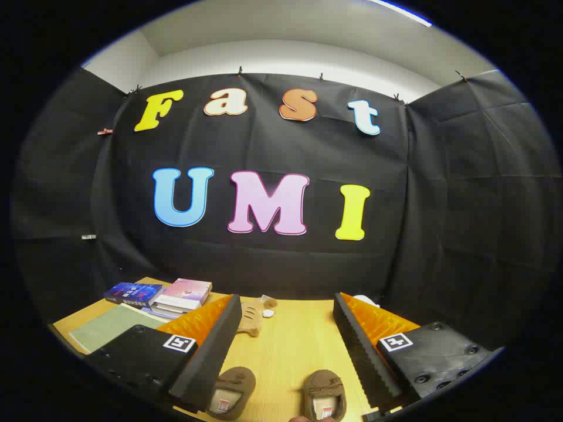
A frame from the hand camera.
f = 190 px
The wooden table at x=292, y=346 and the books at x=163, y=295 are 47.7 centimeters apart.
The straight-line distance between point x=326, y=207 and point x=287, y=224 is 20.0 centimeters.
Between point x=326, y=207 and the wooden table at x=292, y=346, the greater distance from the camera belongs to point x=326, y=207.
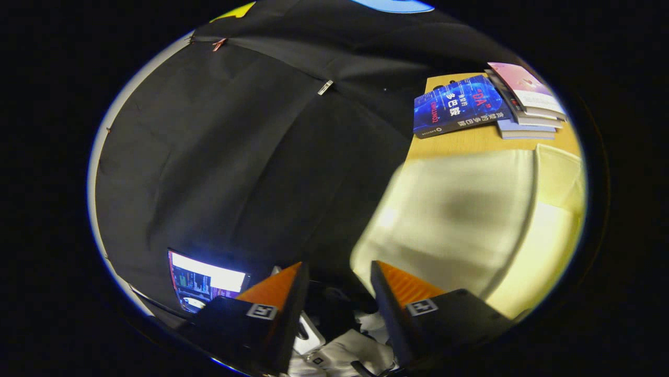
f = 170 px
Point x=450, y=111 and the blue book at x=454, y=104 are 2.6 centimeters apart.
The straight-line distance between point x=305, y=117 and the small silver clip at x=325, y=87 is 22.2 centimeters.
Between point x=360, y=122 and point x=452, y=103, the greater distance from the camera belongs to point x=360, y=122.
